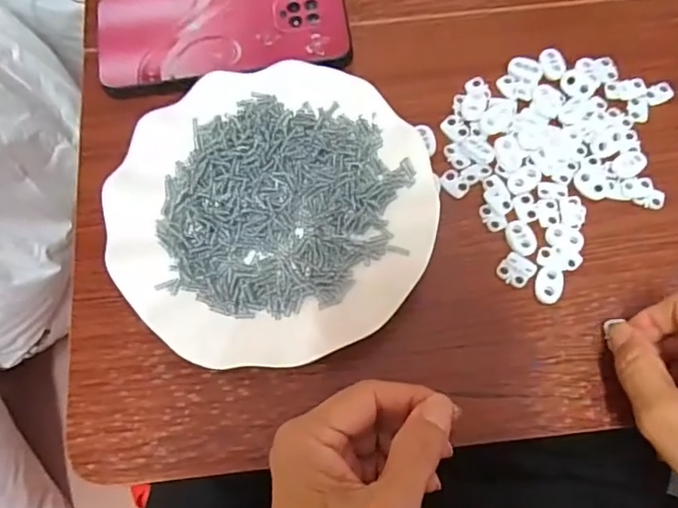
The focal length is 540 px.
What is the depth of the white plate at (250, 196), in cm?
31.7
